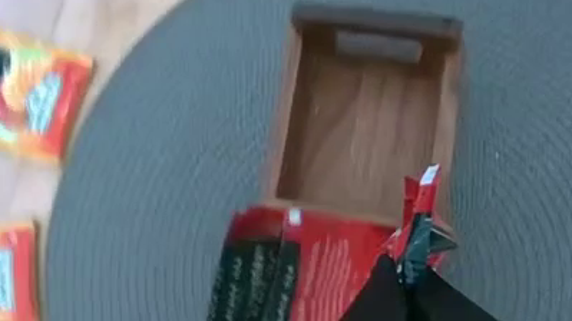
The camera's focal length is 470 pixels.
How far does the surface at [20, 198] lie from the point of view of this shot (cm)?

approximately 28.6 cm

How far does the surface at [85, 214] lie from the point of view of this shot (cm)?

approximately 27.6 cm

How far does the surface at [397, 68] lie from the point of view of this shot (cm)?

approximately 22.5 cm

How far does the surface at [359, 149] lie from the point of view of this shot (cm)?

approximately 23.3 cm

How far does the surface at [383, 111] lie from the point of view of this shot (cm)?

approximately 23.3 cm

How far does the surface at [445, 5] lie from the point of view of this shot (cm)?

approximately 24.8 cm

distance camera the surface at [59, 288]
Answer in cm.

approximately 27.3 cm

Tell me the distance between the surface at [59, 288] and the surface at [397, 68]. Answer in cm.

approximately 22.0 cm

